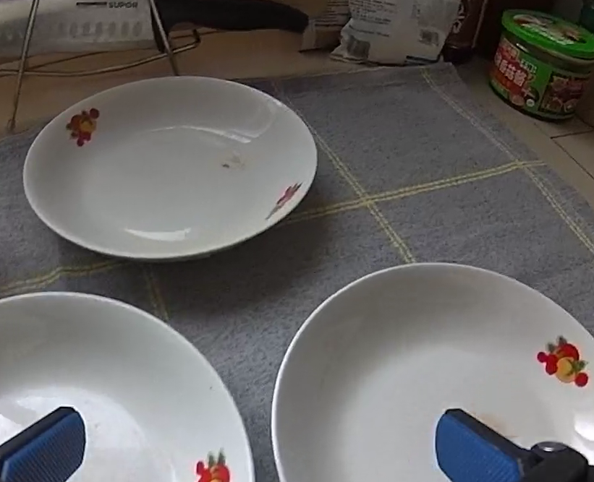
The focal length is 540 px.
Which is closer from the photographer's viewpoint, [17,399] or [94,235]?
[17,399]

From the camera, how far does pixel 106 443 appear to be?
213 millimetres

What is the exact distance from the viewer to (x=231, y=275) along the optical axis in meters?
0.295

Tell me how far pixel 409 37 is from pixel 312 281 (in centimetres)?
28.9

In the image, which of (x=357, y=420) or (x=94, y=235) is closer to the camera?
(x=357, y=420)

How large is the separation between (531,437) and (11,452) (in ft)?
0.758

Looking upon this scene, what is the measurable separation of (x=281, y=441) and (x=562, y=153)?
37.4 centimetres

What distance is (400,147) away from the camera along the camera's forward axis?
0.398 meters

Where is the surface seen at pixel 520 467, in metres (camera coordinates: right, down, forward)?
(0.046, 0.045, 0.096)

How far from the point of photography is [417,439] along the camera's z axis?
232 millimetres

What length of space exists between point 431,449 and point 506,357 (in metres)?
0.070

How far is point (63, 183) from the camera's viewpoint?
1.033 feet

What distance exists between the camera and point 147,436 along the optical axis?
0.711ft

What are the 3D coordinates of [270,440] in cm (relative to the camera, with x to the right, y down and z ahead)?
(-1.1, 8.9, 23.0)

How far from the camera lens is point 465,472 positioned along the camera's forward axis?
12.0 cm

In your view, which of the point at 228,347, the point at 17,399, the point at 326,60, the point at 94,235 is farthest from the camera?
the point at 326,60

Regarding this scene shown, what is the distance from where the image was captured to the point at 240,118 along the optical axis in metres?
0.371

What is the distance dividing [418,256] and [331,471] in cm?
15.1

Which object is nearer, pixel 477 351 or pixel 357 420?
pixel 357 420

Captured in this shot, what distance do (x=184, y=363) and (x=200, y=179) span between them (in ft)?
0.499

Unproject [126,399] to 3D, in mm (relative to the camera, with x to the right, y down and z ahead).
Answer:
(-76, 71, 226)

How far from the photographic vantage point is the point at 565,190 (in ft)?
1.266

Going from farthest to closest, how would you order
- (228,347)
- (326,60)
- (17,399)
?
(326,60) > (228,347) > (17,399)
